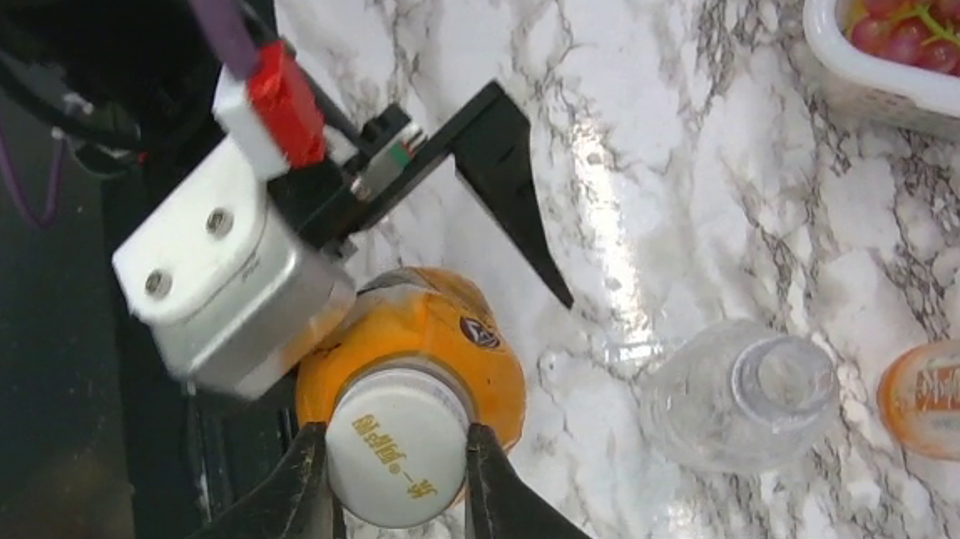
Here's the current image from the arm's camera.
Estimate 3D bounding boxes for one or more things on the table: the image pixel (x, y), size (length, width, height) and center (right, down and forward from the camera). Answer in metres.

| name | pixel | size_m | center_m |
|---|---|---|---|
| clear plastic bottle | [736, 395] | [0.054, 0.053, 0.207] | [0.102, 0.066, 0.311] |

